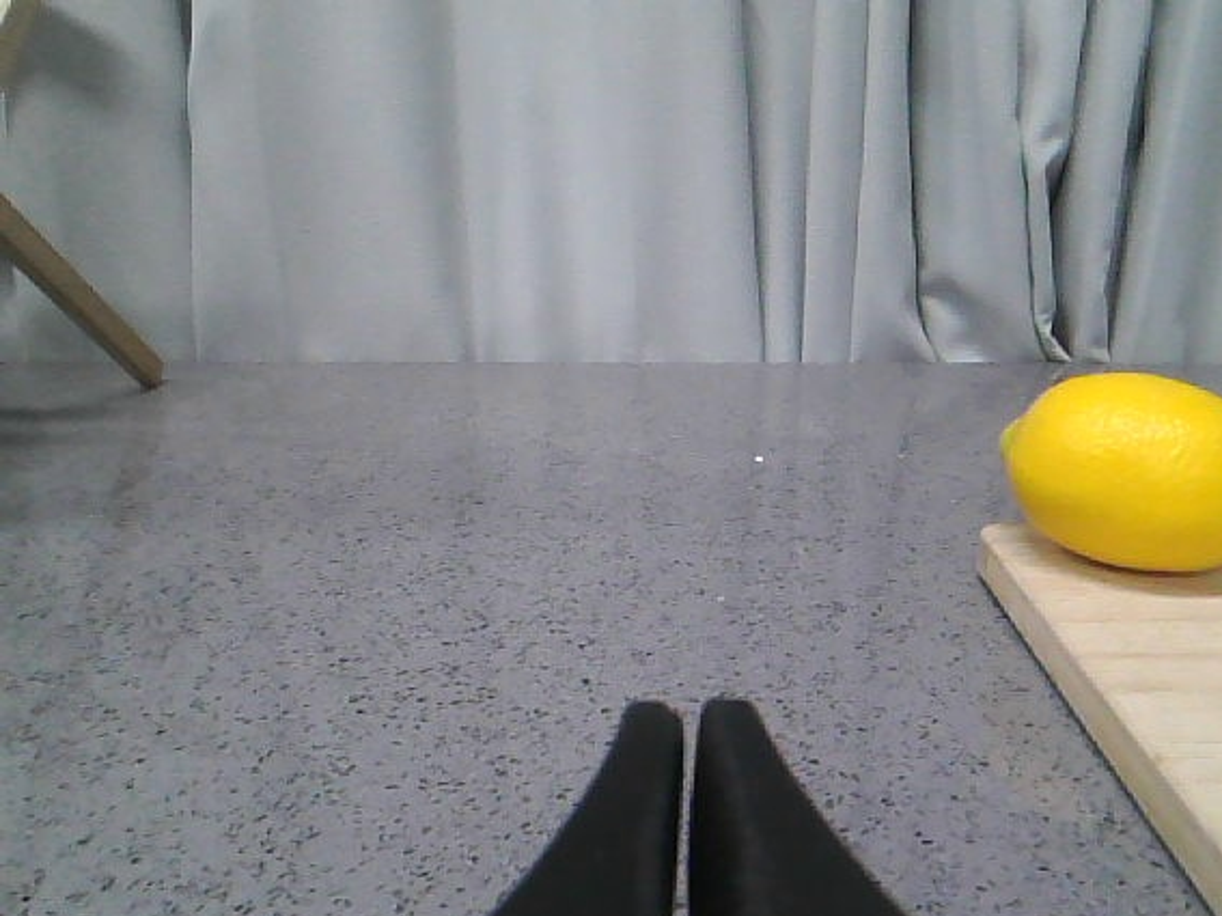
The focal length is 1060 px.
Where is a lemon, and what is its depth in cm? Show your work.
Pixel: (1151, 470)
Endpoints: (1150, 376), (1150, 572)
Apparent span = 572 - 376 = 196 px
True span ≈ 6.4 cm
Distance from the camera = focal length · true span / apparent span = 1060 · 6.4 / 196 = 34.6 cm
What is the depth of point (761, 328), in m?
0.716
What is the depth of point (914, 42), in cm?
65.5
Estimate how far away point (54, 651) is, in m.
0.343
